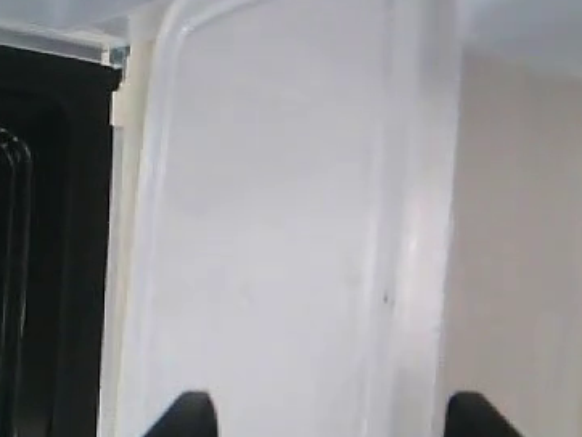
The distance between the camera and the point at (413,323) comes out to 5.9 in.
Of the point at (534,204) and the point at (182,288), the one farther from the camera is the point at (182,288).
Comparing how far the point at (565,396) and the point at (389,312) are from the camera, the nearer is the point at (389,312).
